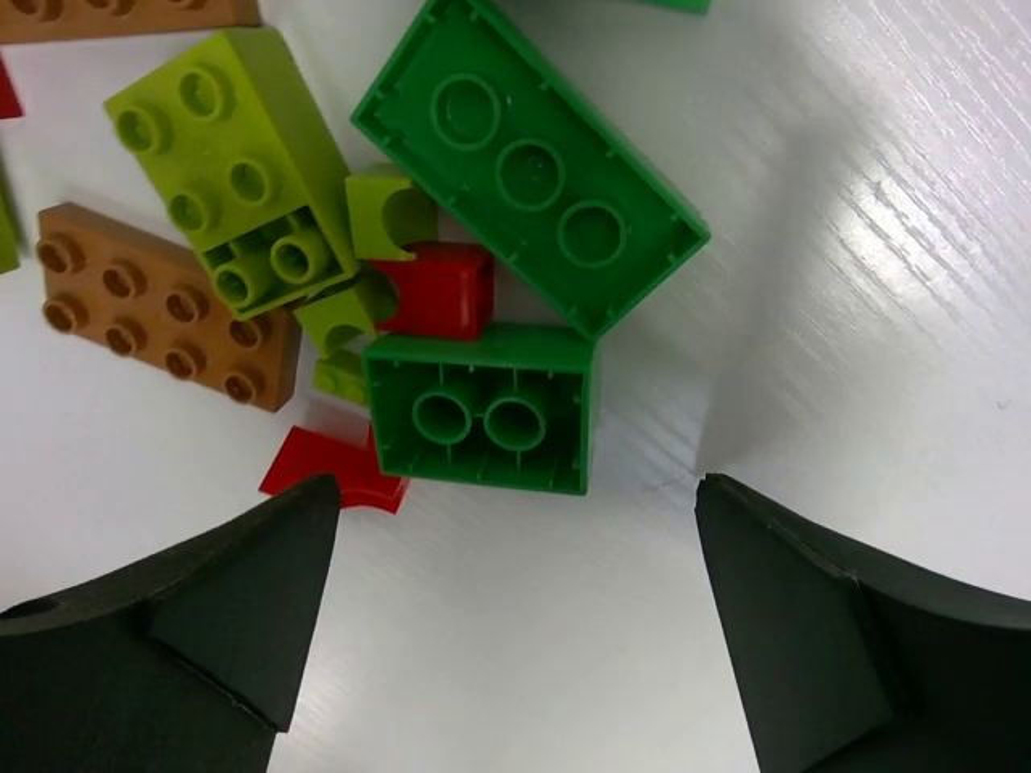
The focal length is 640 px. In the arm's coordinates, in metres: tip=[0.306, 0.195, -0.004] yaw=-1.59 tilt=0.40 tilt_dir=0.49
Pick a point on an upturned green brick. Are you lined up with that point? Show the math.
Upturned green brick: at (480, 422)
Going straight down, the gripper lands at: (527, 450)
Error right in the picture ~ -0.008 m
Error up in the picture ~ 0.016 m
Picture right, in the arm's axes = (cos(yaw), sin(yaw)) = (cos(-1.59), sin(-1.59)) = (-0.019, -1.000)
Picture up, in the arm's axes = (-sin(yaw), cos(yaw)) = (1.000, -0.019)
Move = error right * picture right + error up * picture up = -0.008 * (-0.019, -1.000) + 0.016 * (1.000, -0.019) = (0.016, 0.008) m
Target = tip + move = (0.306, 0.195) + (0.016, 0.008) = (0.322, 0.203) m
Length of the move = sqrt(0.016**2 + 0.008**2) = 0.018 m
Lined up (within 0.02 m)? 0.018 < 0.02, so yes
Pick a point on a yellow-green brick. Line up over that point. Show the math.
Yellow-green brick: at (242, 161)
Going straight down, the gripper lands at: (527, 450)
Error right in the picture ~ -0.049 m
Error up in the picture ~ 0.072 m
Picture right, in the arm's axes = (cos(yaw), sin(yaw)) = (cos(-1.59), sin(-1.59)) = (-0.019, -1.000)
Picture up, in the arm's axes = (-sin(yaw), cos(yaw)) = (1.000, -0.019)
Move = error right * picture right + error up * picture up = -0.049 * (-0.019, -1.000) + 0.072 * (1.000, -0.019) = (0.073, 0.048) m
Target = tip + move = (0.306, 0.195) + (0.073, 0.048) = (0.379, 0.243) m
Length of the move = sqrt(0.073**2 + 0.048**2) = 0.087 m
Lined up before the move (within 0.02 m)? 0.087 >= 0.02, so no
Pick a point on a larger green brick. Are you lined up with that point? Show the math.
Larger green brick: at (532, 169)
Going straight down, the gripper lands at: (527, 450)
Error right in the picture ~ 0.003 m
Error up in the picture ~ 0.070 m
Picture right, in the arm's axes = (cos(yaw), sin(yaw)) = (cos(-1.59), sin(-1.59)) = (-0.019, -1.000)
Picture up, in the arm's axes = (-sin(yaw), cos(yaw)) = (1.000, -0.019)
Move = error right * picture right + error up * picture up = 0.003 * (-0.019, -1.000) + 0.070 * (1.000, -0.019) = (0.070, -0.004) m
Target = tip + move = (0.306, 0.195) + (0.070, -0.004) = (0.376, 0.191) m
Length of the move = sqrt(0.070**2 + (-0.004)**2) = 0.070 m
Lined up (within 0.02 m)? 0.070 >= 0.02, so no
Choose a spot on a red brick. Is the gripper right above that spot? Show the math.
Red brick: at (435, 290)
Going straight down, the gripper lands at: (527, 450)
Error right in the picture ~ -0.017 m
Error up in the picture ~ 0.047 m
Picture right, in the arm's axes = (cos(yaw), sin(yaw)) = (cos(-1.59), sin(-1.59)) = (-0.019, -1.000)
Picture up, in the arm's axes = (-sin(yaw), cos(yaw)) = (1.000, -0.019)
Move = error right * picture right + error up * picture up = -0.017 * (-0.019, -1.000) + 0.047 * (1.000, -0.019) = (0.047, 0.016) m
Target = tip + move = (0.306, 0.195) + (0.047, 0.016) = (0.353, 0.211) m
Length of the move = sqrt(0.047**2 + 0.016**2) = 0.050 m
Lined up (within 0.02 m)? 0.050 >= 0.02, so no
